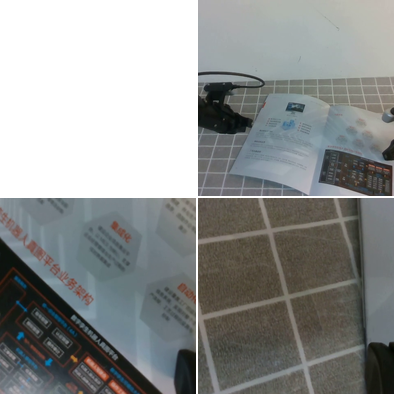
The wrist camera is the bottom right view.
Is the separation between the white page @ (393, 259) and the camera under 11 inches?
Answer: Yes
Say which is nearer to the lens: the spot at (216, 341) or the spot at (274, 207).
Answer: The spot at (216, 341)
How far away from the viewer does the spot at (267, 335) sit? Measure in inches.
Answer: About 6.2 inches
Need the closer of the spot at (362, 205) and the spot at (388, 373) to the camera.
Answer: The spot at (388, 373)
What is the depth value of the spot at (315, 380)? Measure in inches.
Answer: About 6.3 inches
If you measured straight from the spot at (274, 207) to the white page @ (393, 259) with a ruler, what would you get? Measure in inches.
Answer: About 3.8 inches
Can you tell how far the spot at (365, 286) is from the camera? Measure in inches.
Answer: About 7.1 inches
